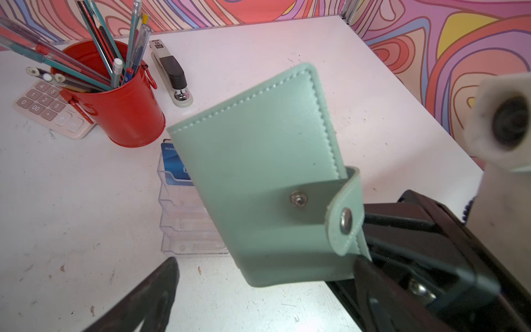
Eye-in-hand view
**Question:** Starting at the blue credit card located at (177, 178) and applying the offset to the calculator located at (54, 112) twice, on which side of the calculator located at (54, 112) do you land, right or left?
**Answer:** left

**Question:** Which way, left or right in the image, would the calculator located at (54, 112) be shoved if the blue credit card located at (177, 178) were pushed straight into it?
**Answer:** left

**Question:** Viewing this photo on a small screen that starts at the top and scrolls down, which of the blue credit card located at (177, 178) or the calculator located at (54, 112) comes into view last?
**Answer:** the blue credit card

